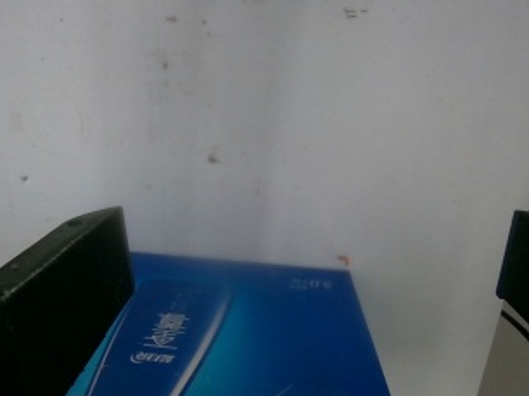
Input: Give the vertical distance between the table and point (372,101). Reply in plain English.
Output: Measured up from the table, point (372,101) is at 0 mm.
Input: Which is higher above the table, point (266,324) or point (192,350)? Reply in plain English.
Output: The one that's higher is point (192,350).
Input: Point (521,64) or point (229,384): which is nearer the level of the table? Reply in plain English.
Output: The one that's lower is point (521,64).
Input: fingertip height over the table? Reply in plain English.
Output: The tool tip's height over the table is 185 mm.
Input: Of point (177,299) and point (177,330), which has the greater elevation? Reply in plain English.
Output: The one that's higher is point (177,330).
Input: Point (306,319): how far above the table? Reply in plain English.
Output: Point (306,319) is 80 mm above the table.
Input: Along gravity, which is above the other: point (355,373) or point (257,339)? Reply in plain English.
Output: Of point (355,373) and point (257,339), point (355,373) is higher.
